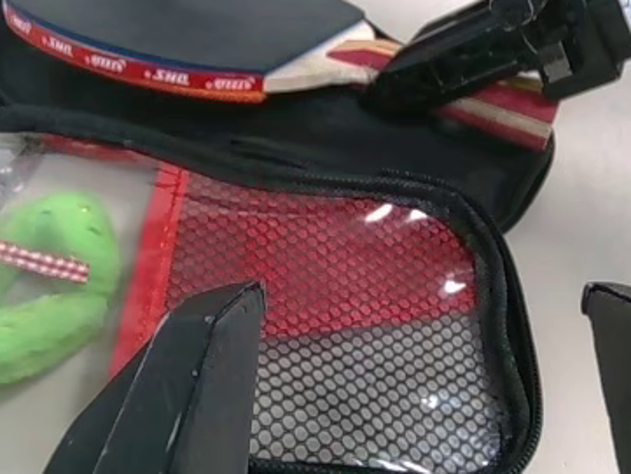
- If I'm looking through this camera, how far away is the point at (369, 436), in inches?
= 7.2
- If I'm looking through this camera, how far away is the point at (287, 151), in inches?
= 10.2
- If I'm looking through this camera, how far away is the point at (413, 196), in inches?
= 9.4
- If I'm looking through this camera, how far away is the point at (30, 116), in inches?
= 10.4
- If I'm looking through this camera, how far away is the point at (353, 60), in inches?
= 11.2
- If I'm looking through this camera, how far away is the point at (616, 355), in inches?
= 3.7
